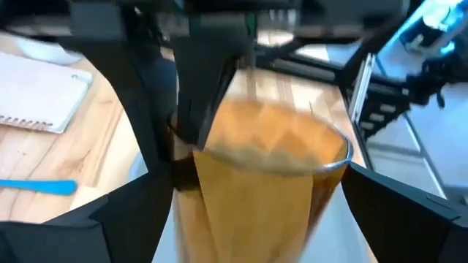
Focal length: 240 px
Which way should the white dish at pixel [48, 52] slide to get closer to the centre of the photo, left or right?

Right

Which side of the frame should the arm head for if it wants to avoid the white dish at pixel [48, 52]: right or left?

Right

